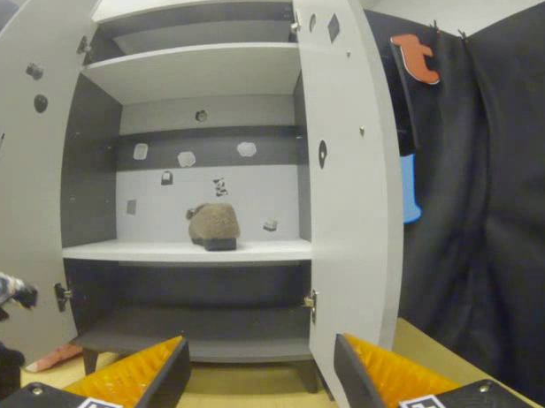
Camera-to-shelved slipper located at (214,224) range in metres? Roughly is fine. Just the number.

0.45

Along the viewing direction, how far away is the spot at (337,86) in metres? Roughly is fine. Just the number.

0.29

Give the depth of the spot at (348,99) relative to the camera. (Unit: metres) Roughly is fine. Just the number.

0.26

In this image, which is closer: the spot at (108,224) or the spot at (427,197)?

spot at (108,224)

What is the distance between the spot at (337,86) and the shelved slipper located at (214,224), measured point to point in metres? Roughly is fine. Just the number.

0.30

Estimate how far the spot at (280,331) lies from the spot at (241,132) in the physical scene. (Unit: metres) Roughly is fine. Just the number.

0.56

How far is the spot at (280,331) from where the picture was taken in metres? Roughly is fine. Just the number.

0.47

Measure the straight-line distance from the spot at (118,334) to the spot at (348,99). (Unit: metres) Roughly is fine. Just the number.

0.55

